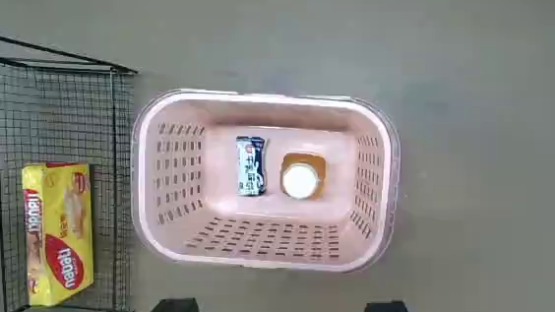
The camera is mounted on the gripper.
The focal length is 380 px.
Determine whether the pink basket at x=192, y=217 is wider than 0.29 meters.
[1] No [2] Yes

1

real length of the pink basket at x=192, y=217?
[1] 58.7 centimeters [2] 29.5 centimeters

2

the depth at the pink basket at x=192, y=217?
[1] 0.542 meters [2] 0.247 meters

1

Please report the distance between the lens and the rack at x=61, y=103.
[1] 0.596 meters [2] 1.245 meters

1

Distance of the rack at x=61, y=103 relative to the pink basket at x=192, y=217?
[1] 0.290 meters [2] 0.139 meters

1

